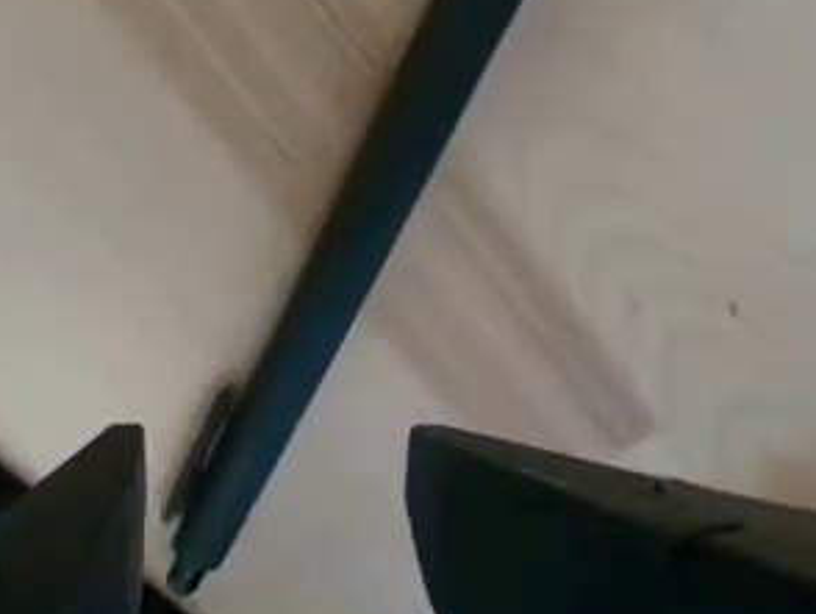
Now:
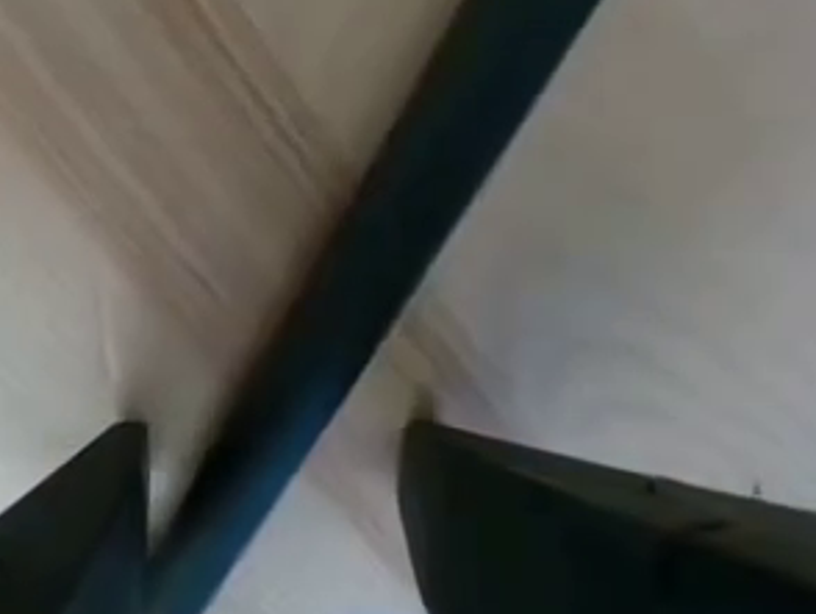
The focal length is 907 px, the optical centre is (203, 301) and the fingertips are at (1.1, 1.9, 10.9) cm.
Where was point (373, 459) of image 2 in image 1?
[421, 285]
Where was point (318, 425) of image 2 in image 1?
[372, 273]
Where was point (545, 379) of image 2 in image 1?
[554, 213]
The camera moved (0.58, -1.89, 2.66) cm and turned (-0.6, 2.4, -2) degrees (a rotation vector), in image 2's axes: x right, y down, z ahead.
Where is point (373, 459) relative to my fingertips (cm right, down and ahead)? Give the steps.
Same point in image 1: (421, 285)
Lens distortion: small
Corrected for the turn = (421, 285) rotated by (0.6, -2.4, 2) degrees = (382, 283)
Shift in y = 283 − 459 = -176 px
Pixels from centre = 283 − 301 = -18 px
Depth = (focal length × move down − pixels from centre × move ahead) ÷ shift = (907 × (-1.89) − (-18) × 2.66) ÷ (-176) = (-1714.23 − (-47.88)) ÷ (-176) = -1666.35 ÷ (-176) = 9.5 cm
Right of the camera = (x − centre x) × depth ÷ focal length = (373 − 203) × 9.5 ÷ 907 = 1.8 cm
Down from the camera = (y − centre y) × depth ÷ focal length = (459 − 301) × 9.5 ÷ 907 = 1.7 cm
Offset = (right, down, depth) − fingertips = (1.8, 1.7, 9.5) − (1.1, 1.9, 10.9) = (0.7, -0.2, -1.4) cm
Between the fingers? yes
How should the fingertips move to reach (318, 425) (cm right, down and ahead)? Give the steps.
Same point in image 1: (372, 273)
Lens distortion: small
Corrected for the turn = (372, 273) rotated by (0.6, -2.4, 2) degrees = (334, 269)
Shift in y = 269 − 425 = -156 px
Pixels from centre = 269 − 301 = -32 px
Depth = (focal length × move down − pixels from centre × move ahead) ÷ shift = (907 × (-1.89) − (-32) × 2.66) ÷ (-156) = (-1714.23 − (-85.12)) ÷ (-156) = -1629.11 ÷ (-156) = 10.4 cm
Right of the camera = (x − centre x) × depth ÷ focal length = (318 − 203) × 10.4 ÷ 907 = 1.3 cm
Down from the camera = (y − centre y) × depth ÷ focal length = (425 − 301) × 10.4 ÷ 907 = 1.4 cm
Offset = (right, down, depth) − fingertips = (1.3, 1.4, 10.4) − (1.1, 1.9, 10.9) = (0.2, -0.5, -0.5) cm
Between the fingers? yes
